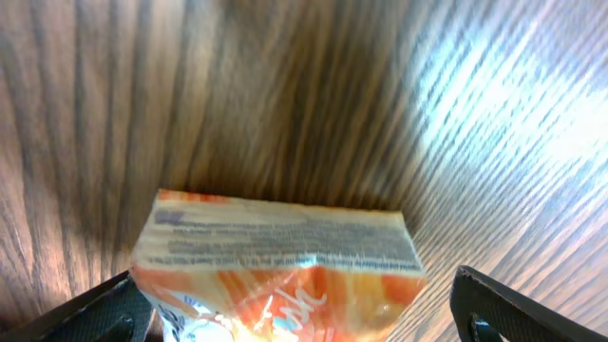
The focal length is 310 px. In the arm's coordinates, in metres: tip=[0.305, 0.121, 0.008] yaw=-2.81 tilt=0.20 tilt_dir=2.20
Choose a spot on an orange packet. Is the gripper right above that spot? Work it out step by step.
Orange packet: pixel (256, 270)
Where the gripper would land: (298, 241)
Gap right in the image ≈ -0.010 m
Gap up in the image ≈ 0.023 m (as if seen from straight overhead; perspective puts the point's pixel below the landing spot)
Image right, in the arm's axes = (cos(yaw), sin(yaw)) = (cos(-2.81), sin(-2.81)) = (-0.946, -0.326)
Image up, in the arm's axes = (-sin(yaw), cos(yaw)) = (0.326, -0.946)
Move = gap right * image right + gap up * image up = -0.010 * (-0.946, -0.326) + 0.023 * (0.326, -0.946) = (0.017, -0.018) m
New position = tip + move = (0.305, 0.121) + (0.017, -0.018) = (0.322, 0.103) m
Distance to move = sqrt(0.017^2 + (-0.018)^2) = 0.025 m
Lined up (within 0.02 m)? 0.025 >= 0.02, so no
